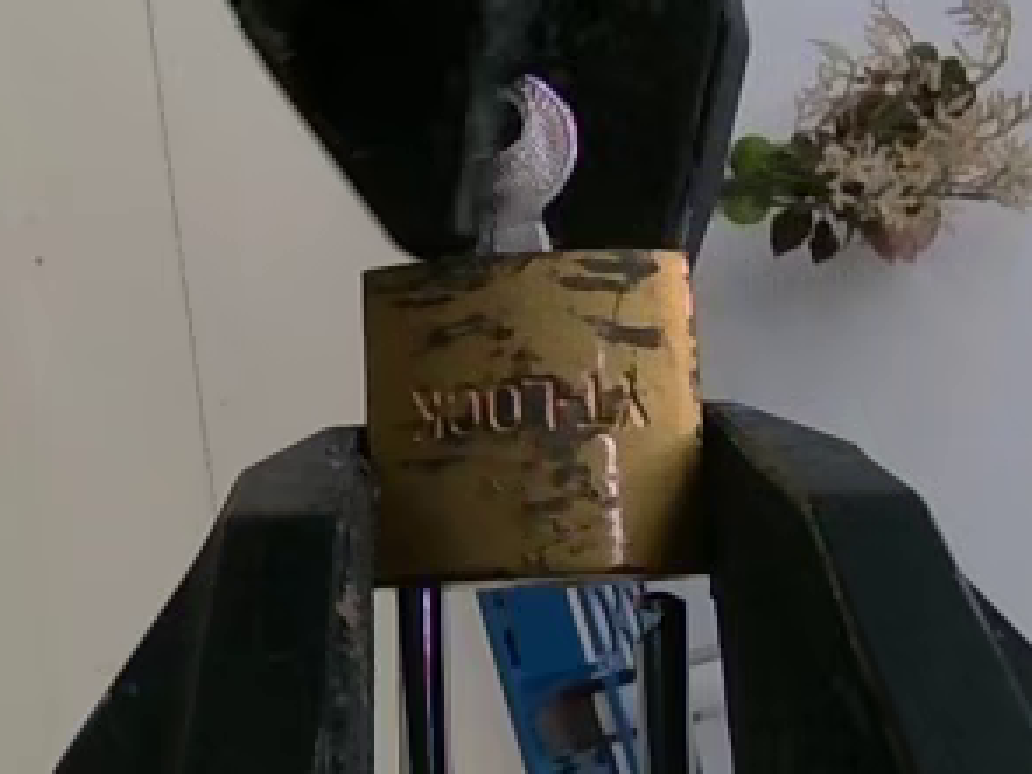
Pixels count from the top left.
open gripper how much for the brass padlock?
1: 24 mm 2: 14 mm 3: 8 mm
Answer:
1
